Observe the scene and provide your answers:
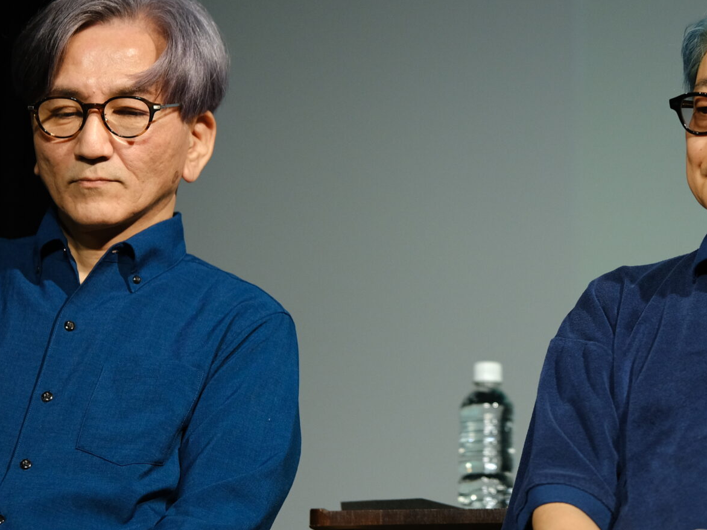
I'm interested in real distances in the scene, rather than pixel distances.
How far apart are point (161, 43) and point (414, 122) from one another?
334 centimetres

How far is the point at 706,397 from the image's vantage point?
12.7ft

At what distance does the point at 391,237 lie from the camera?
7.75m

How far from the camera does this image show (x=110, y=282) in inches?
172

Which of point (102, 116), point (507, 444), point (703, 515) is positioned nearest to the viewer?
point (703, 515)

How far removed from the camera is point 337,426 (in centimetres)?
763

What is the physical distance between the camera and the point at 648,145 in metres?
7.17

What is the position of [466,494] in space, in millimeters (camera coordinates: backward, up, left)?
(-6896, -544, -268)

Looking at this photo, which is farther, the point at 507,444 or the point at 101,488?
the point at 507,444

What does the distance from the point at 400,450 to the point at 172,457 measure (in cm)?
344

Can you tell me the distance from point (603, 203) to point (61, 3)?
9.68 feet

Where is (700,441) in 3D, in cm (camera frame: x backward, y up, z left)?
(-378, -23, -45)

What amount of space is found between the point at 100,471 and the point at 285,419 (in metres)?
0.31

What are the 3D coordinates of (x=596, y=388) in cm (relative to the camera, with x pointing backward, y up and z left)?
(-404, -17, -34)

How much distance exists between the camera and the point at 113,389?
4119mm

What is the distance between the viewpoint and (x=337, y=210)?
786 centimetres

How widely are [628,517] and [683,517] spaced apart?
11 centimetres

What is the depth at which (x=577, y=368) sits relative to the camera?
4.08 metres

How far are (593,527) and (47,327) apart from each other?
98 cm

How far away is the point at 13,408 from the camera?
162 inches

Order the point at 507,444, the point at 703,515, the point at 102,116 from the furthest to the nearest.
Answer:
the point at 507,444 > the point at 102,116 > the point at 703,515

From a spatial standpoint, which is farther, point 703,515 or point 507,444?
point 507,444

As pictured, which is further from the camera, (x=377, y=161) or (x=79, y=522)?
(x=377, y=161)
